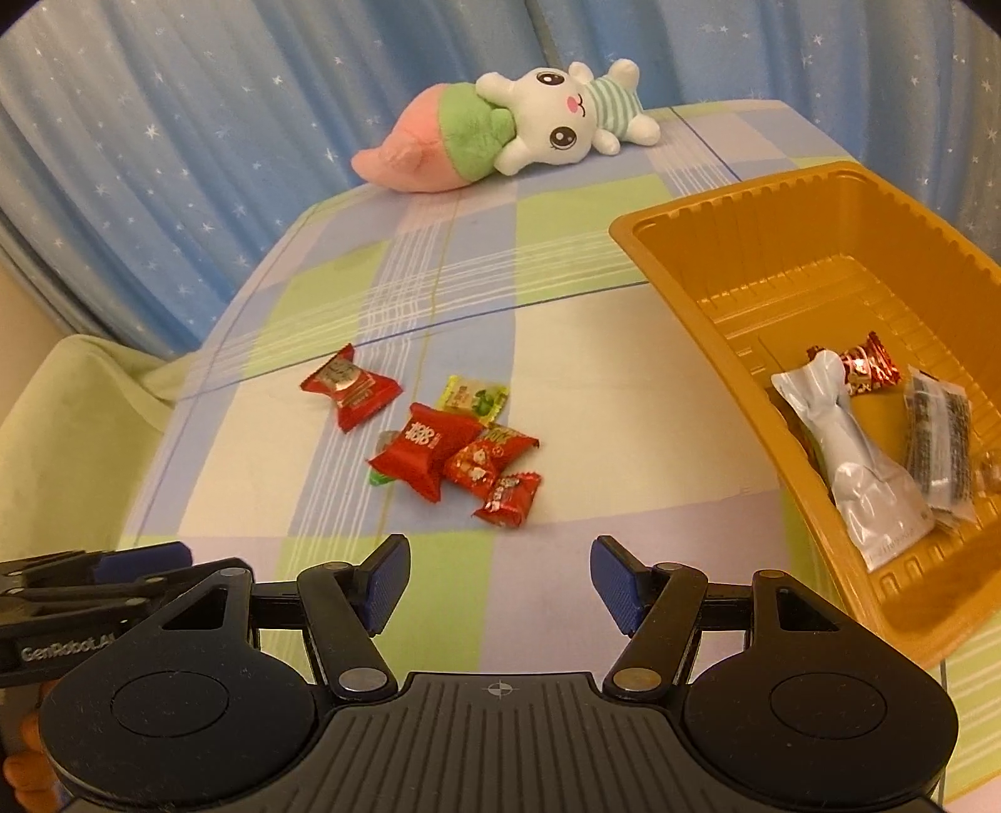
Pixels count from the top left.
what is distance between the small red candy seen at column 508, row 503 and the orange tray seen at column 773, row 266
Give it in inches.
I get 9.4 inches.
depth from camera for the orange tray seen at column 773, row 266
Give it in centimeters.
Roughly 26.6 centimeters.
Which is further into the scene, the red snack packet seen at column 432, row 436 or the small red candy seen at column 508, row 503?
I think the red snack packet.
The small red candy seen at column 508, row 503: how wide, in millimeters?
I'd put it at 20 millimeters.
